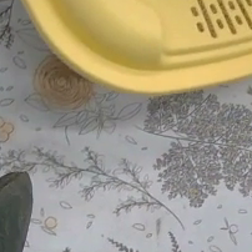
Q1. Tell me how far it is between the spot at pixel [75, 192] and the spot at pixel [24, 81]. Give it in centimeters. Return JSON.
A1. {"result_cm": 7.9}

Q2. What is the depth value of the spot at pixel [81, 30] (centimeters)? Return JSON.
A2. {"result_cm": 24.9}

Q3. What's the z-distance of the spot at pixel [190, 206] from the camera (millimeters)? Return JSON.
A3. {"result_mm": 345}

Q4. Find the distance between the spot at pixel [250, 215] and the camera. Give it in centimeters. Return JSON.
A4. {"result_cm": 35.8}

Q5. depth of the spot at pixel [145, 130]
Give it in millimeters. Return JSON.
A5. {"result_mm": 346}

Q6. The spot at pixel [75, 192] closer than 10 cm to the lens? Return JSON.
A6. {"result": false}

